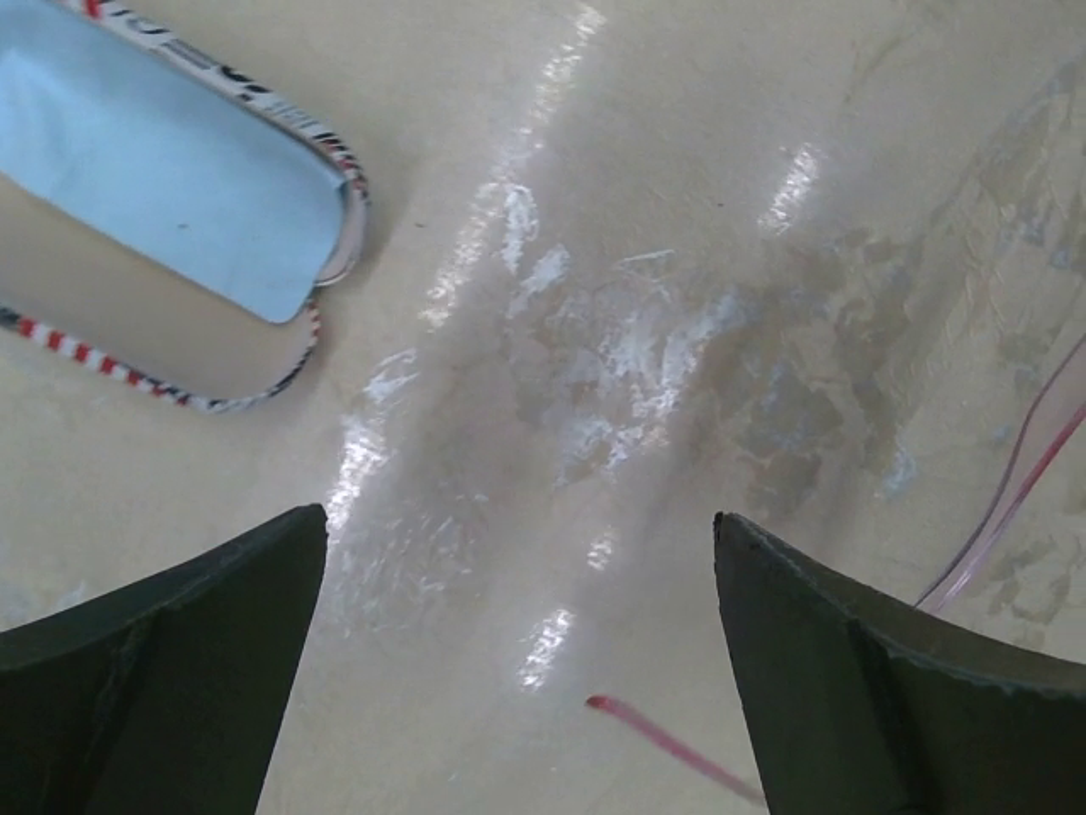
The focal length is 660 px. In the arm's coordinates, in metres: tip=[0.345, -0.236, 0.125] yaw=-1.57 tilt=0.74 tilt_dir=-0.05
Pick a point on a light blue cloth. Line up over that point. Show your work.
Light blue cloth: at (111, 134)
Spot straight below the gripper: (516, 445)
Error right in the picture ≈ -0.134 m
Error up in the picture ≈ 0.108 m
Picture right, in the arm's axes = (cos(yaw), sin(yaw)) = (cos(-1.57), sin(-1.57)) = (0.001, -1.000)
Picture up, in the arm's axes = (-sin(yaw), cos(yaw)) = (1.000, 0.001)
Move = error right × picture right + error up × picture up = -0.134 × (0.001, -1.000) + 0.108 × (1.000, 0.001) = (0.108, 0.134) m
New position = tip + move = (0.345, -0.236) + (0.108, 0.134) = (0.453, -0.102) m
Distance to move = √(0.108² + 0.134²) = 0.172 m
Lined up before the move (within 0.02 m)? 0.172 ≥ 0.02, so no
